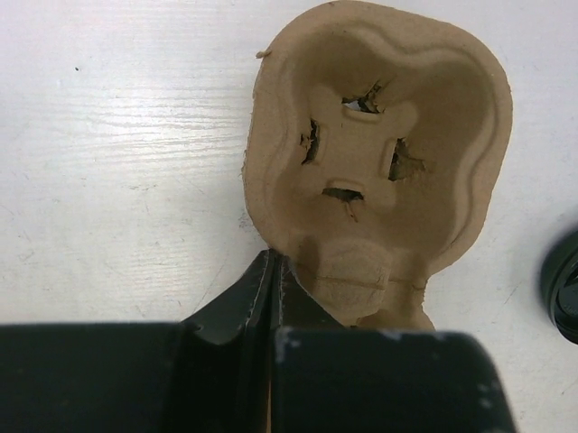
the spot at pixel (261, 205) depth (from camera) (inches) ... 5.4
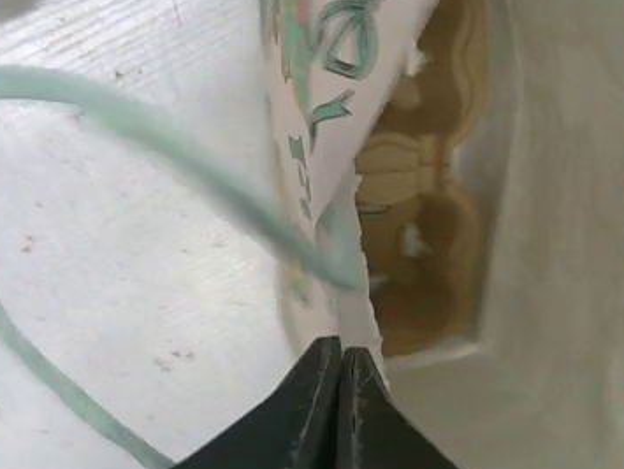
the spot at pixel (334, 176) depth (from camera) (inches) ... 6.1
